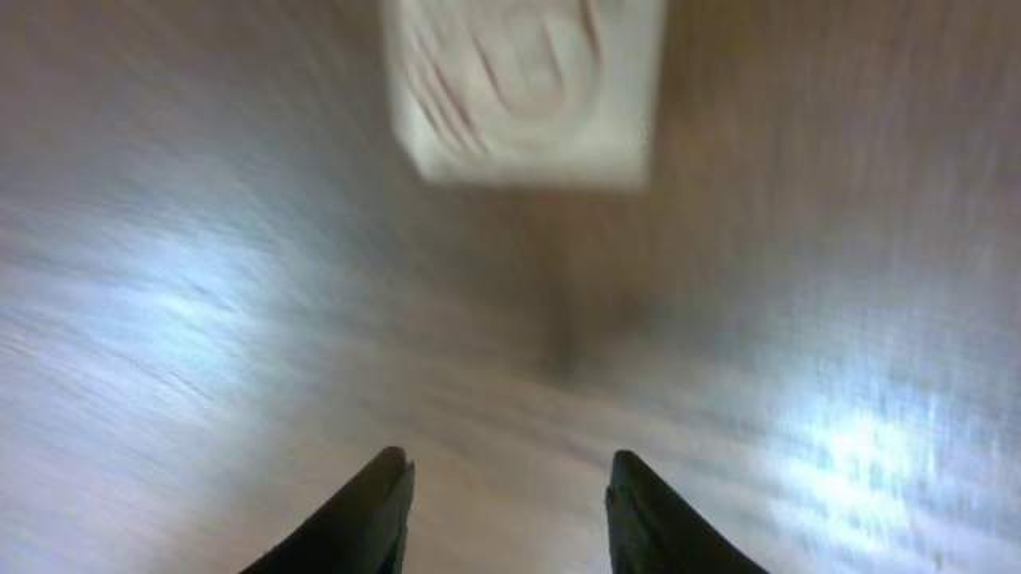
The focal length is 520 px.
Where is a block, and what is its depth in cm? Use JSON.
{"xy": [527, 74], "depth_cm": 8.8}
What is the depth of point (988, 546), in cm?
10.7
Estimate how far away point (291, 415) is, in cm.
13.1
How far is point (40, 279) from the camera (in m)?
0.129
